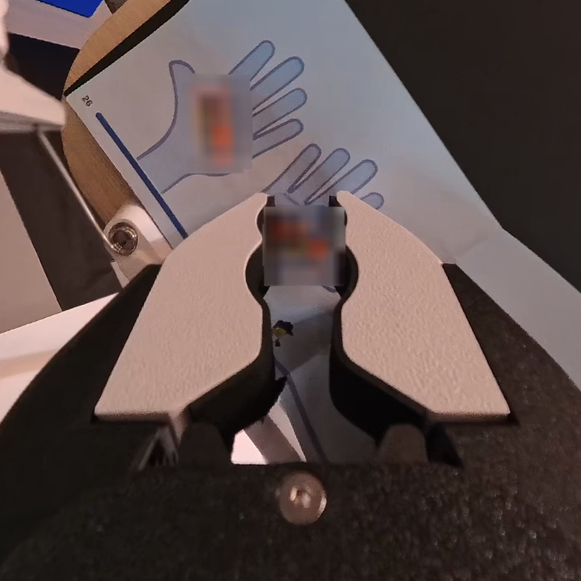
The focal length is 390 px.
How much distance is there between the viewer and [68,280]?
0.30m

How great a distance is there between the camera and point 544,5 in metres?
0.12

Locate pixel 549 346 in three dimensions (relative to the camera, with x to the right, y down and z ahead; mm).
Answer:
(86, 17, 132)

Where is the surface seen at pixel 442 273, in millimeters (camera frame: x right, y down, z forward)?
(36, -5, 91)

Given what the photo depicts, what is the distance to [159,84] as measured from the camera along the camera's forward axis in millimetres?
137

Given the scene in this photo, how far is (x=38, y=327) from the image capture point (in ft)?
0.88

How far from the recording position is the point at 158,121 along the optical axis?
139mm

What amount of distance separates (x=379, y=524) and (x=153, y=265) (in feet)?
0.23

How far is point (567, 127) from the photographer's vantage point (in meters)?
0.12

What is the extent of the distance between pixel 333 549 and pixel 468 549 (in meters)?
0.02

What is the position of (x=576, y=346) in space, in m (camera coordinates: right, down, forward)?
(0.094, 0.017, 0.131)

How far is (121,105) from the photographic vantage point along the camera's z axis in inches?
5.52

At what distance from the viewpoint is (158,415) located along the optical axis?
0.223ft

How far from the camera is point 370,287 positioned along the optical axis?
3.49 inches
